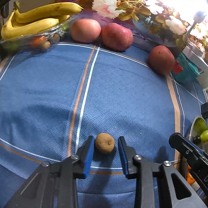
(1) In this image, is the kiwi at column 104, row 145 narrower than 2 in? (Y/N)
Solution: Y
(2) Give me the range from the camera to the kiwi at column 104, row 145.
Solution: About 11.2 cm.
